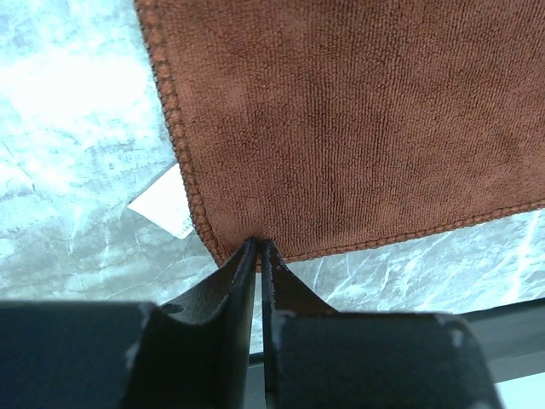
Checking: how far is the brown towel seen at (358, 128) from my camera right now?
A. 6 cm B. 13 cm
B.
the surface at (289, 99) further than 26 cm from cam
A. Yes B. No
B.
Depth estimate for the surface at (276, 302), please.
A. 12 cm B. 20 cm C. 8 cm
C.
I want to know how far the white label seen at (166, 201) is from the camera.
A. 24 cm B. 7 cm C. 46 cm D. 13 cm
D.
If you measured straight from the white label seen at (166, 201) to the surface at (289, 99) with a ruler, what would you get?
A. 3 cm B. 6 cm
B.
the surface at (137, 327) or the surface at (122, 180) nearer to camera
A. the surface at (137, 327) B. the surface at (122, 180)
A.
